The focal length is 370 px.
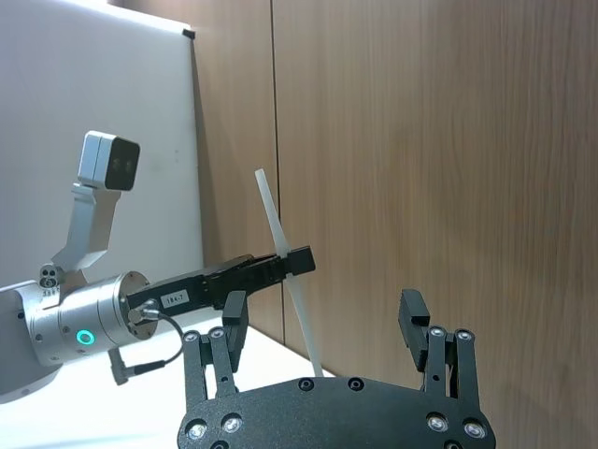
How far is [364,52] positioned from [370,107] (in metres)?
0.06

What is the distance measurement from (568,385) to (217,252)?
2.472ft

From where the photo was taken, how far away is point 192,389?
12.6 centimetres

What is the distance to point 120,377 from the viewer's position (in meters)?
0.29

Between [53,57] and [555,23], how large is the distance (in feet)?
2.51

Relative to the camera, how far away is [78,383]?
59.2 centimetres

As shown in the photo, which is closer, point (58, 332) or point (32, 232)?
point (58, 332)

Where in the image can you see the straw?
(300, 307)

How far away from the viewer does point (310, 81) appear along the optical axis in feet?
1.71

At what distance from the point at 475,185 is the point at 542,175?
5.8 centimetres

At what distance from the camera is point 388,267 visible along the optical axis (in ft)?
1.50

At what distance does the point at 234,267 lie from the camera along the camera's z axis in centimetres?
27.7

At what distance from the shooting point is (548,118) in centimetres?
28.5

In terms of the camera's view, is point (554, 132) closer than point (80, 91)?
Yes

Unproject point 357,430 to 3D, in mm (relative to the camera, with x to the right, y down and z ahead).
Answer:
(16, 56, 99)

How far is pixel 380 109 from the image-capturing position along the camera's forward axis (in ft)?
1.39

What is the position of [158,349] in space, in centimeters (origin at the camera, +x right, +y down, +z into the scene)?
(-25.3, 22.7, 66.7)

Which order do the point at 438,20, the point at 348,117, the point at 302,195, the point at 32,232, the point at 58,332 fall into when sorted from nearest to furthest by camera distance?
the point at 58,332 → the point at 438,20 → the point at 348,117 → the point at 302,195 → the point at 32,232
